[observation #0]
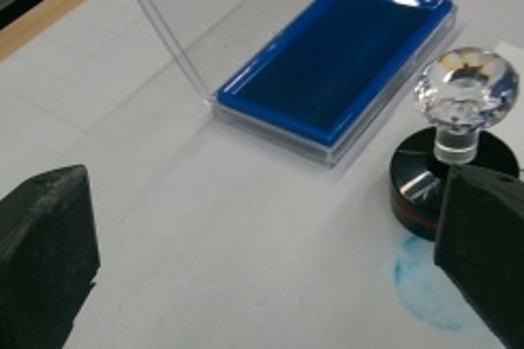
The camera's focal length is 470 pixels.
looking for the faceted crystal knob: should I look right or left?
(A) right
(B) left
A
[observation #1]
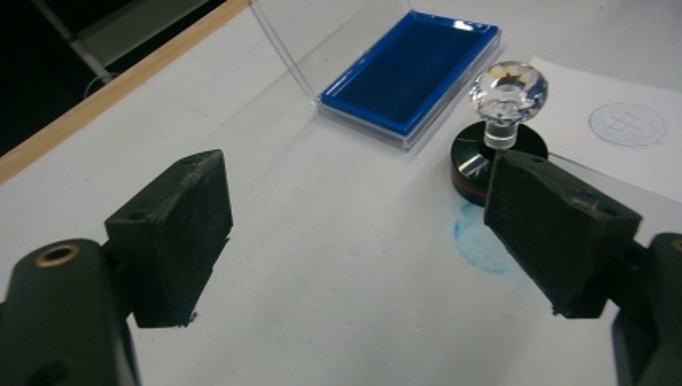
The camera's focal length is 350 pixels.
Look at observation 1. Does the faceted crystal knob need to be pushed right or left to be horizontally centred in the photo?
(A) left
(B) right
A
